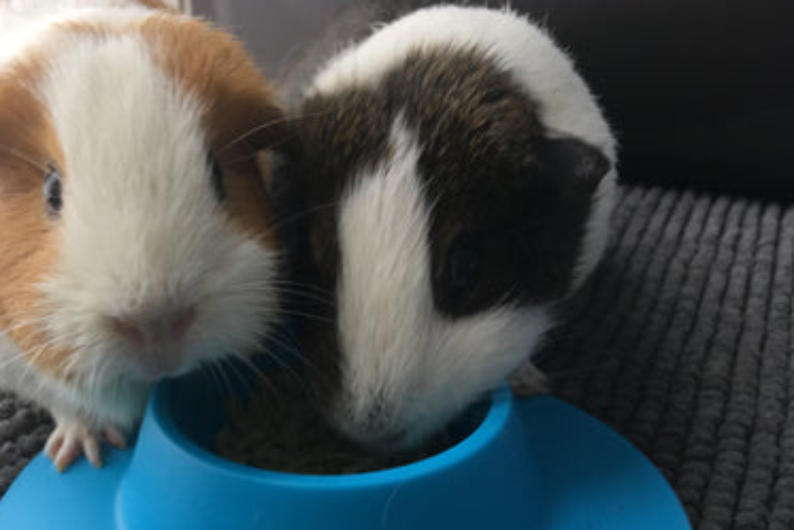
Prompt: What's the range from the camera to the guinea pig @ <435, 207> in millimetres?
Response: It's about 377 mm away.

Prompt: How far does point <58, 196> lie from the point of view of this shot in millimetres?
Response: The depth is 371 mm.

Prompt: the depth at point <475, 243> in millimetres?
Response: It's roughly 384 mm from the lens.

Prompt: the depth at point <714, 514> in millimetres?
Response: Somewhere near 414 mm.

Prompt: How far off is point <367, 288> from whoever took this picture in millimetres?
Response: 373 mm.

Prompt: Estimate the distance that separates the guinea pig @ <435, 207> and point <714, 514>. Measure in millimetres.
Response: That's roughly 126 mm.

